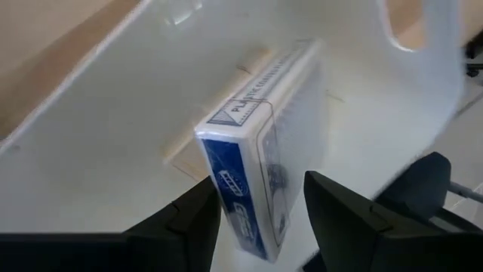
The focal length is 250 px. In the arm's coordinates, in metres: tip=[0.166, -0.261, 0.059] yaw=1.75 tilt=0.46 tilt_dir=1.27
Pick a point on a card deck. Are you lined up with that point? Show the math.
Card deck: at (260, 181)
Spot straight below the gripper: (266, 180)
Gap right in the image ≈ -0.012 m
Gap up in the image ≈ 0.017 m
Image right, in the arm's axes = (cos(yaw), sin(yaw)) = (cos(1.75), sin(1.75)) = (-0.178, 0.984)
Image up, in the arm's axes = (-sin(yaw), cos(yaw)) = (-0.984, -0.178)
Move = gap right × image right + gap up × image up = -0.012 × (-0.178, 0.984) + 0.017 × (-0.984, -0.178) = (-0.015, -0.015) m
Target = tip + move = (0.166, -0.261) + (-0.015, -0.015) = (0.151, -0.276) m
Distance to move = √((-0.015)² + (-0.015)²) = 0.021 m
Lined up (within 0.02 m)? 0.021 ≥ 0.02, so no
